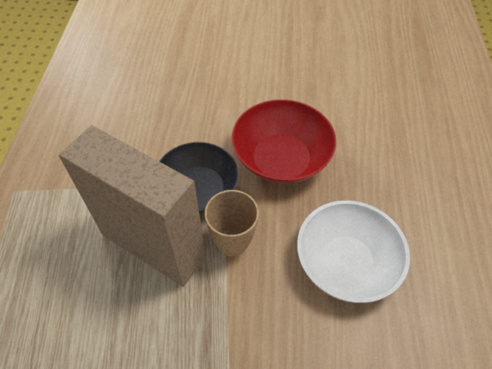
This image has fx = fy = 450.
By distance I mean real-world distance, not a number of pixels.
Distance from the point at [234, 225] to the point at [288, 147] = 0.15 m
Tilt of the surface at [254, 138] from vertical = 44 deg
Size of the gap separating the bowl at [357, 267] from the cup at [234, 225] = 0.05 m
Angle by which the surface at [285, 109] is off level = 62 deg
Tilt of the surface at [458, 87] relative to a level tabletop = 0 deg
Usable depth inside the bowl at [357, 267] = 0.03 m
